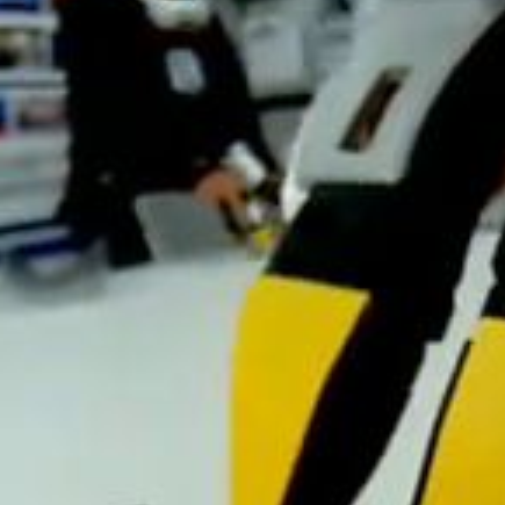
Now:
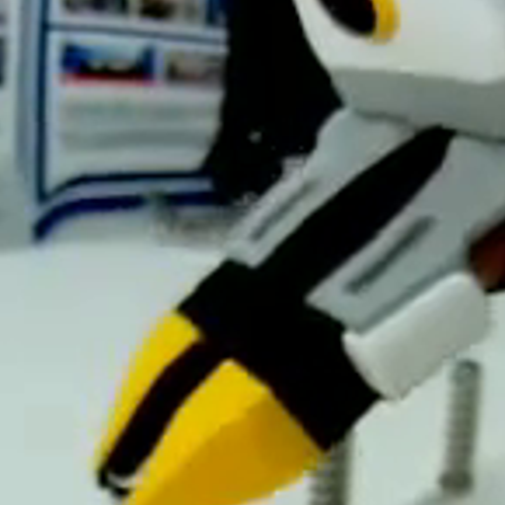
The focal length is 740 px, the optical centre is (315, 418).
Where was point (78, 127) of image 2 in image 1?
out of view
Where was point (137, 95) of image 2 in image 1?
out of view
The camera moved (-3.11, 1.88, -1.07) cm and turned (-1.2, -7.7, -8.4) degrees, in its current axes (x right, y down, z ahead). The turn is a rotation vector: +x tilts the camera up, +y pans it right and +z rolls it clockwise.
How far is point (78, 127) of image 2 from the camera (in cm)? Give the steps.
Match in image 1: out of view, so can't triangulate
Depth ≈ 216.3 cm
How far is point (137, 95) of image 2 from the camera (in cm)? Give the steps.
Match in image 1: out of view, so can't triangulate
Depth ≈ 226.9 cm
